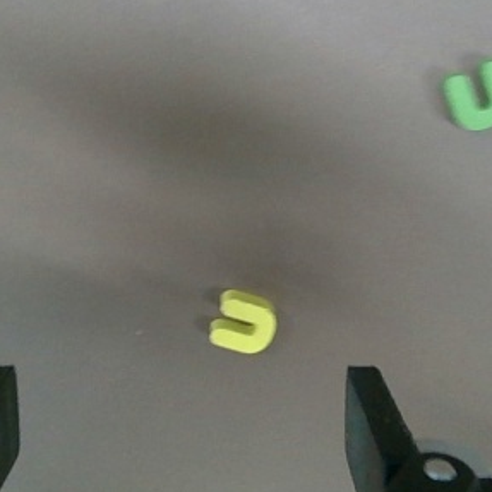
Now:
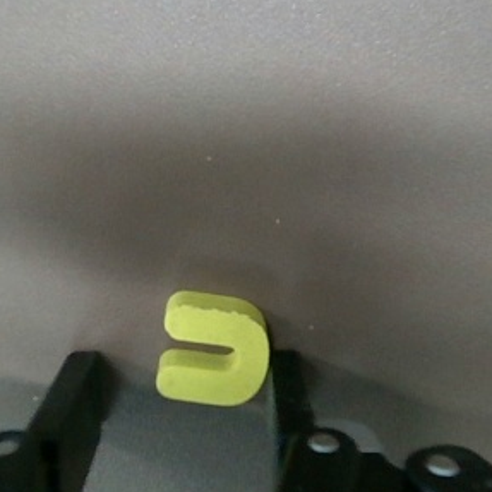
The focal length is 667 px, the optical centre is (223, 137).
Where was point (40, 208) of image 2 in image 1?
[164, 234]
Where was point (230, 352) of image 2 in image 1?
[254, 325]
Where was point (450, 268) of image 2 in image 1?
[377, 300]
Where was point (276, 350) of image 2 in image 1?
[276, 327]
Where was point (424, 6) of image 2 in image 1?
[390, 167]
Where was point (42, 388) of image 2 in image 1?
[144, 327]
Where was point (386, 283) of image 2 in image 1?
[341, 302]
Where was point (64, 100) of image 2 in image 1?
[190, 182]
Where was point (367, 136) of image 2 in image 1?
[347, 227]
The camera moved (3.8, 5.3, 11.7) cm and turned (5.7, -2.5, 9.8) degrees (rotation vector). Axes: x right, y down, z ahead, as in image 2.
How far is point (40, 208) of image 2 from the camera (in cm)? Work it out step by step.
Match in image 1: (164, 234)
Lens distortion: small
With the camera's turn undone = (164, 234) rotated by (-5.7, 2.5, -9.8) degrees = (216, 309)
Disparity in x = 216 − 40 = 176 px
Pixels from centre = 216 − 223 = -7 px
Depth = (focal length × move right − pixels from centre × move ahead) / disparity = (667 × 3.8 − (-7) × 11.7) / 176 = (2534.6 − (-81.9)) / 176 = 2616.5 / 176 = 14.9 cm
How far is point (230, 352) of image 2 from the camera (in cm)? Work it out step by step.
Match in image 1: (254, 325)
Lens distortion: small
With the camera's turn undone = (254, 325) rotated by (-5.7, 2.5, -9.8) degrees = (323, 389)
Disparity in x = 323 − 230 = 93 px
Pixels from centre = 323 − 223 = 100 px
Depth = (focal length × move right − pixels from centre × move ahead) / disparity = (667 × 3.8 − 100 × 11.7) / 93 = (2534.6 − 1170) / 93 = 1364.6 / 93 = 14.7 cm
